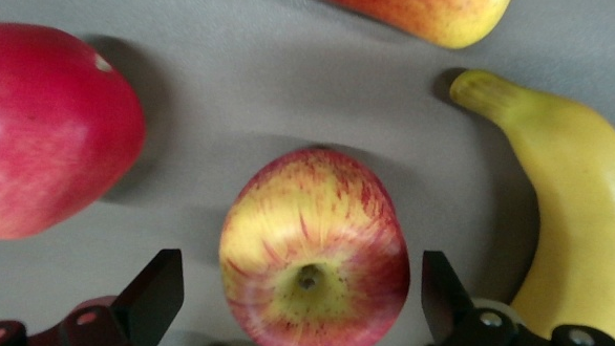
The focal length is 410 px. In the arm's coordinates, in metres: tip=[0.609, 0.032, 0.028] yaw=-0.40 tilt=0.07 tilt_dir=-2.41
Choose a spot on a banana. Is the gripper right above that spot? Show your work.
Banana: pixel (591, 275)
Going straight down, the gripper lands at: (302, 273)
Gap right in the image ≈ 0.114 m
Gap up in the image ≈ -0.001 m
Image right, in the arm's axes = (cos(yaw), sin(yaw)) = (cos(-0.40), sin(-0.40)) = (0.921, -0.389)
Image up, in the arm's axes = (-sin(yaw), cos(yaw)) = (0.389, 0.921)
Move = gap right × image right + gap up × image up = 0.114 × (0.921, -0.389) + (-0.001) × (0.389, 0.921) = (0.105, -0.045) m
Target = tip + move = (0.609, 0.032) + (0.105, -0.045) = (0.714, -0.013) m
Distance to move = √(0.105² + (-0.045)²) = 0.114 m
Lined up (within 0.02 m)? 0.114 ≥ 0.02, so no
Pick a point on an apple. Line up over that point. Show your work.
Apple: pixel (314, 254)
Going straight down, the gripper lands at: (302, 273)
Gap right in the image ≈ 0.007 m
Gap up in the image ≈ 0.024 m
Image right, in the arm's axes = (cos(yaw), sin(yaw)) = (cos(-0.40), sin(-0.40)) = (0.921, -0.389)
Image up, in the arm's axes = (-sin(yaw), cos(yaw)) = (0.389, 0.921)
Move = gap right × image right + gap up × image up = 0.007 × (0.921, -0.389) + 0.024 × (0.389, 0.921) = (0.016, 0.019) m
Target = tip + move = (0.609, 0.032) + (0.016, 0.019) = (0.625, 0.051) m
Distance to move = √(0.016² + 0.019²) = 0.025 m
Lined up before moving (within 0.02 m)? 0.025 ≥ 0.02, so no
